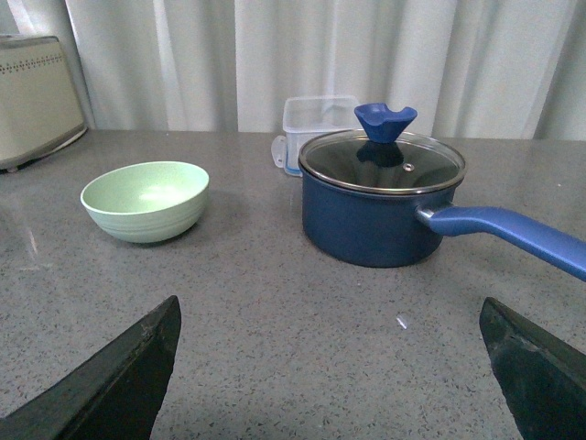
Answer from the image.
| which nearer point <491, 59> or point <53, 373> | point <53, 373> |
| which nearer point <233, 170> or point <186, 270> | point <186, 270> |
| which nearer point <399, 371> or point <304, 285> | point <399, 371> |
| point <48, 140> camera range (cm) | 64.2 |
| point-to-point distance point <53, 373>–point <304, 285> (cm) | 20.8 |
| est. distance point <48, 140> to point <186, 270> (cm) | 47.3 |
